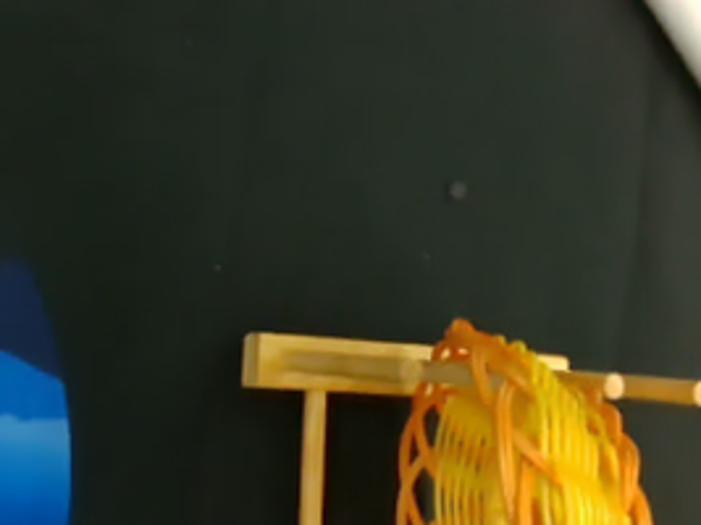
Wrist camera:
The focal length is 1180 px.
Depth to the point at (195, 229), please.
47.0 cm

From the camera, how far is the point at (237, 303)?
47.8 cm

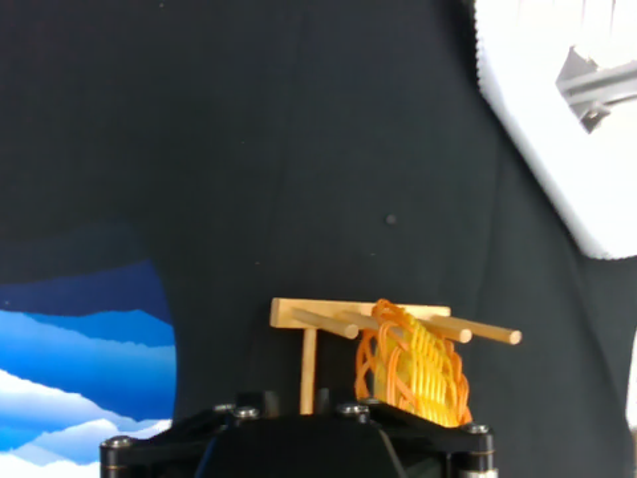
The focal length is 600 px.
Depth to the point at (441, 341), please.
36.5 cm

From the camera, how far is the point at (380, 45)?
50.3 cm

